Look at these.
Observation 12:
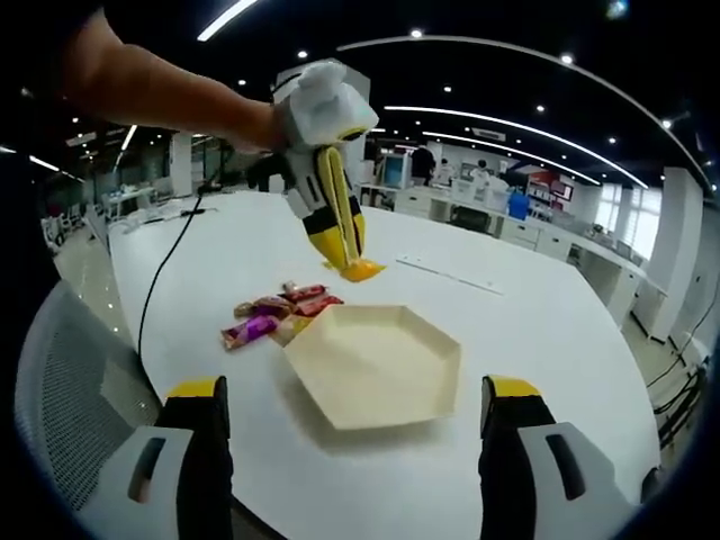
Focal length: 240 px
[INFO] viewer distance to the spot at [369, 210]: 1.187 meters
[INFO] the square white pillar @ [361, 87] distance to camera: 2.690 meters
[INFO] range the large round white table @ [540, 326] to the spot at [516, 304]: 0.088 meters
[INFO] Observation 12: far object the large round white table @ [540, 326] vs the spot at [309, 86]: The large round white table @ [540, 326]
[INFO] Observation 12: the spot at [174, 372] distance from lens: 0.222 meters
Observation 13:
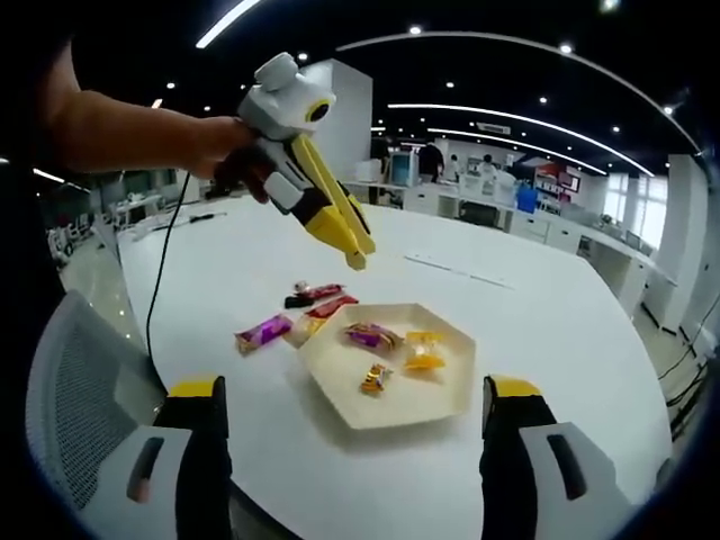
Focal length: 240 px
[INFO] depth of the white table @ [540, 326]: 0.343 meters
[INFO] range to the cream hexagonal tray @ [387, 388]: 0.246 meters
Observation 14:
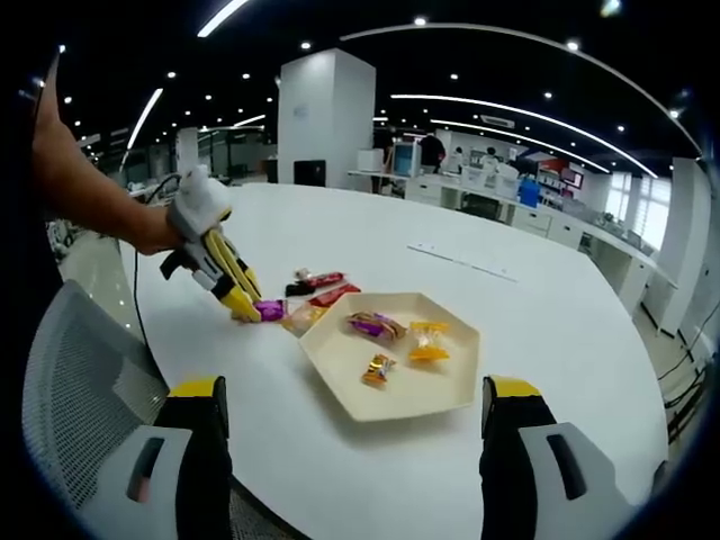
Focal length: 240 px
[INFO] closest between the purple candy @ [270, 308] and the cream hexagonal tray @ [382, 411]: The cream hexagonal tray
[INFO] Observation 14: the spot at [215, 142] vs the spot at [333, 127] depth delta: 2.048 meters
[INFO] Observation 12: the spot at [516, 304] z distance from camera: 0.448 meters
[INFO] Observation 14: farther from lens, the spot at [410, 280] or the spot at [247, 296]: The spot at [410, 280]
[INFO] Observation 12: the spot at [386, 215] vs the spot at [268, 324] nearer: The spot at [268, 324]
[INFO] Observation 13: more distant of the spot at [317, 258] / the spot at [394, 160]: The spot at [394, 160]
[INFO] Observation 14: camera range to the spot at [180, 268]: 0.446 meters
